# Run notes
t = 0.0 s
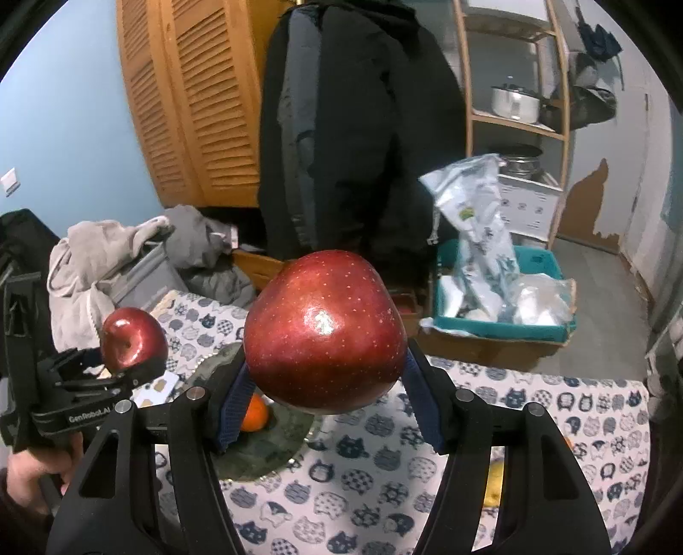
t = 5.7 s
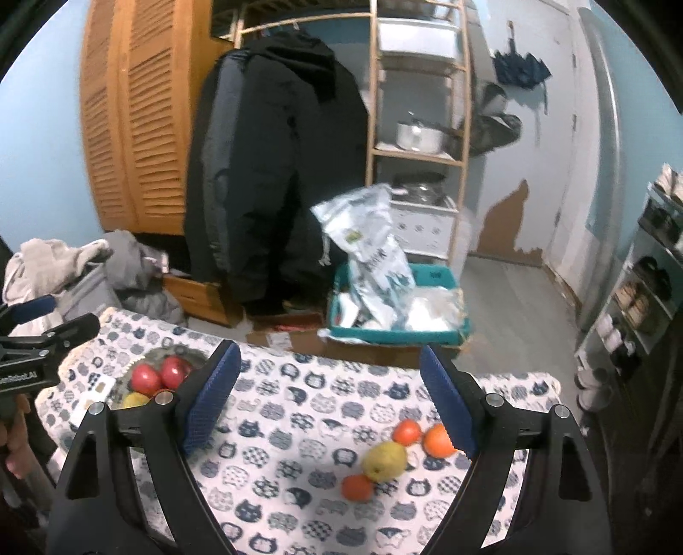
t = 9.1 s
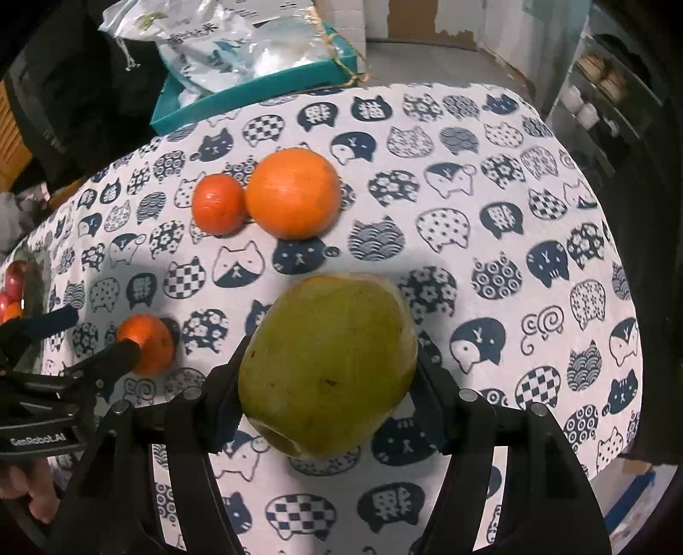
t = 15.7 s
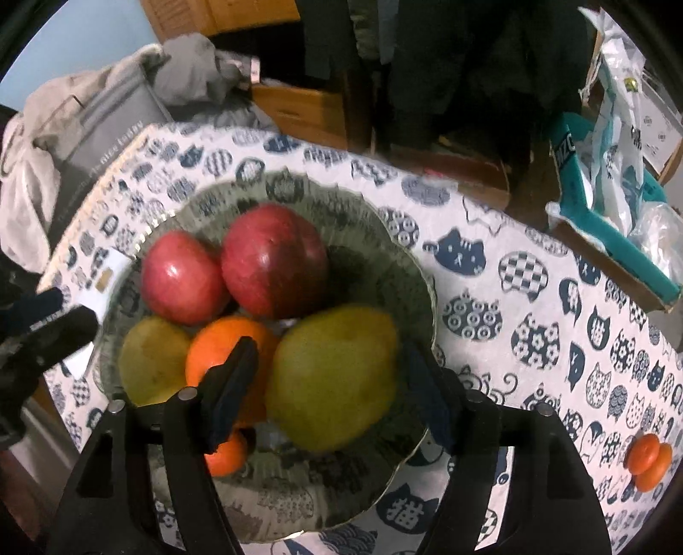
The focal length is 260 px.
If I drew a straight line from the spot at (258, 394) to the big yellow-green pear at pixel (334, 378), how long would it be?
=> 0.048 m
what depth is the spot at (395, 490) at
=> 0.118 m
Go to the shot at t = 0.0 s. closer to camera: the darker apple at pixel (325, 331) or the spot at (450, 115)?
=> The darker apple at pixel (325, 331)
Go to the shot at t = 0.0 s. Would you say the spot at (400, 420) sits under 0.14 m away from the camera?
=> No
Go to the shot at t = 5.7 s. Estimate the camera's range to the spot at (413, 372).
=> 0.446 m
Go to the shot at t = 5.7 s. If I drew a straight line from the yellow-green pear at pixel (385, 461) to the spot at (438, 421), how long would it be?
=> 0.151 m
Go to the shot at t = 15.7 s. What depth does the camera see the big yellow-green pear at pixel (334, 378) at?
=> 0.106 m
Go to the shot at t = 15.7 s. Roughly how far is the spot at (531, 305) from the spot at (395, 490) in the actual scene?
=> 0.149 m
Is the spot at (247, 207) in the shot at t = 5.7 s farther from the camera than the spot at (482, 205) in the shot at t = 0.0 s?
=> Yes
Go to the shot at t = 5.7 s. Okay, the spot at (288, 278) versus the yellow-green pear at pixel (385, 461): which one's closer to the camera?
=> The yellow-green pear at pixel (385, 461)
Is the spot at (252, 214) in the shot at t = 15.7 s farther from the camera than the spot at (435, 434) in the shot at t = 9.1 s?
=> Yes
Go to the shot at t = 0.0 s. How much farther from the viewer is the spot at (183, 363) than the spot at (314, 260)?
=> 0.369 m
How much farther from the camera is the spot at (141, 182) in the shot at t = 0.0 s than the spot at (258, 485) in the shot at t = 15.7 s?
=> 0.809 m
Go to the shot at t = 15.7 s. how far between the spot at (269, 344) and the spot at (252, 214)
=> 0.075 m
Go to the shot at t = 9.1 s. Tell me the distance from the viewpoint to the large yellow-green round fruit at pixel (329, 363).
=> 0.068 m
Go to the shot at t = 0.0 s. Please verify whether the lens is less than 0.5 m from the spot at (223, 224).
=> No
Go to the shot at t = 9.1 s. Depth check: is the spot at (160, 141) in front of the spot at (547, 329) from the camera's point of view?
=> No
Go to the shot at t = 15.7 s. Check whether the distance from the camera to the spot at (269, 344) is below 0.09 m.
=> No
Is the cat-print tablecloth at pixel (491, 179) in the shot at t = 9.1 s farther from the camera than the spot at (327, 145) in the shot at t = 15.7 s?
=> No
